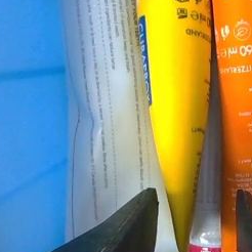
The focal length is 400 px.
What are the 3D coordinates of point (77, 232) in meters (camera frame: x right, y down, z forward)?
(-0.019, 0.043, 0.168)

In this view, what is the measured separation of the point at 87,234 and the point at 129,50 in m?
0.082

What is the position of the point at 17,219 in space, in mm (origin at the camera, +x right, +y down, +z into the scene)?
(-36, 31, 142)

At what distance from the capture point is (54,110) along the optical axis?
17.1 centimetres

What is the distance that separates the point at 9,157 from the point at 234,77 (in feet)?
0.266

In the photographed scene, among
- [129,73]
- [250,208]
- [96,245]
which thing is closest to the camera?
[96,245]

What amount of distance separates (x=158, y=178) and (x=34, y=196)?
4.8cm

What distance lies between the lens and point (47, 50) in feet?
0.558

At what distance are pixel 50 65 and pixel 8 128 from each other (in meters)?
0.039

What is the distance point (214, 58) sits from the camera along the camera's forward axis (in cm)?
15.2

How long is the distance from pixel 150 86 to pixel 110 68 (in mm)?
22

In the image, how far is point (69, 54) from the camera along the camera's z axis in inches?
6.66

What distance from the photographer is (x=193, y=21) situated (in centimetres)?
14.3

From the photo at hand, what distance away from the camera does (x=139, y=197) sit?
0.136 m

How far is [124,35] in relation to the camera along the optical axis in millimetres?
161

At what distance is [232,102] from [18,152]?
7.7cm

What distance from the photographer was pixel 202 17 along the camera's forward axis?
144 millimetres

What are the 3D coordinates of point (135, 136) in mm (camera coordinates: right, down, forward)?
(4, 4, 164)

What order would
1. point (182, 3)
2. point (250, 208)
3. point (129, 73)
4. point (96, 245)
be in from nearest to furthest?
point (96, 245)
point (250, 208)
point (182, 3)
point (129, 73)

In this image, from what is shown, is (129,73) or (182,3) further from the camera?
(129,73)

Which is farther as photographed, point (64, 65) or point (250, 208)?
point (64, 65)

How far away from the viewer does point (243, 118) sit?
0.144 meters
